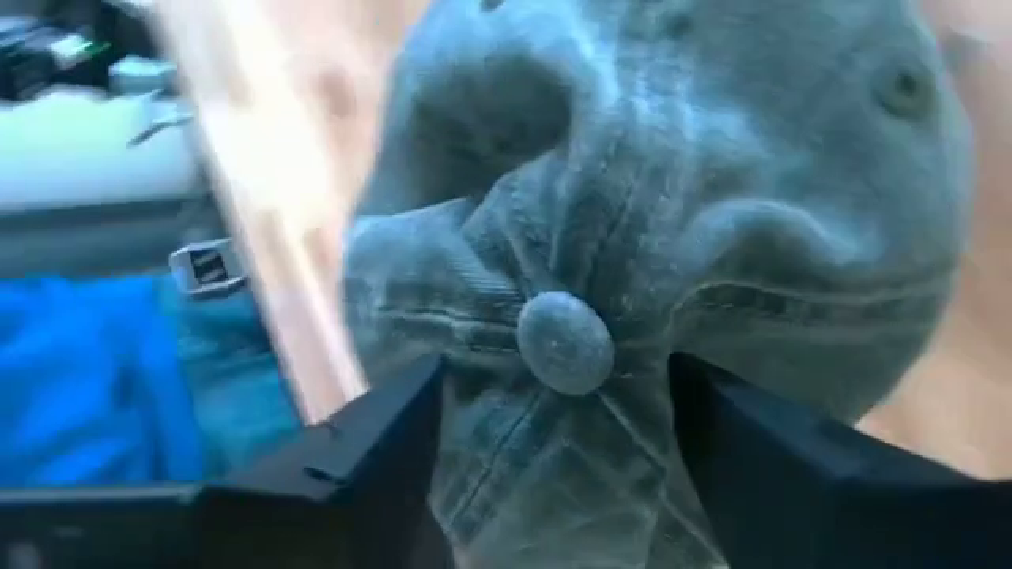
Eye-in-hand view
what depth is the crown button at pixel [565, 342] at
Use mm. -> 93
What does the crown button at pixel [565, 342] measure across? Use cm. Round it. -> 2
